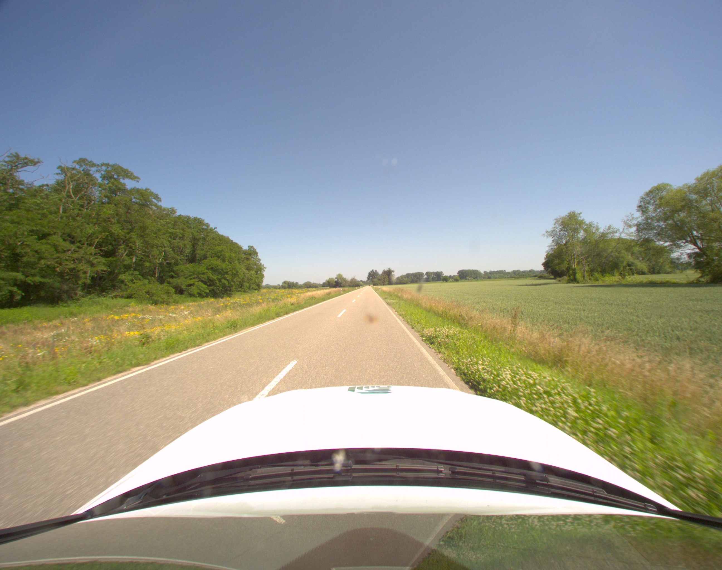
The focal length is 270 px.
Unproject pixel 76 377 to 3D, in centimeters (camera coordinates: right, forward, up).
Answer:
(-501, 468, -161)

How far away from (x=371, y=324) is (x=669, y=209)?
48.6m

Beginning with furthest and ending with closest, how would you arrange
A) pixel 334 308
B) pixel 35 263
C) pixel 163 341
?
pixel 35 263, pixel 334 308, pixel 163 341

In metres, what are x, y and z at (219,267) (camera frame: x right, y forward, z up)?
(-29.35, 54.26, 3.16)

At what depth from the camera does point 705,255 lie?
1474 inches

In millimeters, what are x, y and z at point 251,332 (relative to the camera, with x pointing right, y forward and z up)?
(-4026, 9483, -1688)

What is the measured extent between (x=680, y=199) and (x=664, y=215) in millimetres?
2380

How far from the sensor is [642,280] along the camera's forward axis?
45448 mm

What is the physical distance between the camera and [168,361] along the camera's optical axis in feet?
19.1

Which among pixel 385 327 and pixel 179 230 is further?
pixel 179 230

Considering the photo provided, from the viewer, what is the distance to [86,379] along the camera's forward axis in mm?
4615

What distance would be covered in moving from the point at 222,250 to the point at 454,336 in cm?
5981

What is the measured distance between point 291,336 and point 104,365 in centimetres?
422

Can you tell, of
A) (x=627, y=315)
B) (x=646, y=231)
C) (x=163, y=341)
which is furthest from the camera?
(x=646, y=231)

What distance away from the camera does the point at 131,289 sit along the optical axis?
36.5 m

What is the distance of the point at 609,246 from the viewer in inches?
2722

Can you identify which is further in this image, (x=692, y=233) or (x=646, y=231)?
(x=646, y=231)

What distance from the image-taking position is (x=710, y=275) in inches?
1435

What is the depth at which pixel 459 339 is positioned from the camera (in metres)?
5.99

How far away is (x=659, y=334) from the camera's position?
8.37 m

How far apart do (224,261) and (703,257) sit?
245 feet

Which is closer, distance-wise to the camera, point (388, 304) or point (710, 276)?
point (388, 304)

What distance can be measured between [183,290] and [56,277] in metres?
30.7
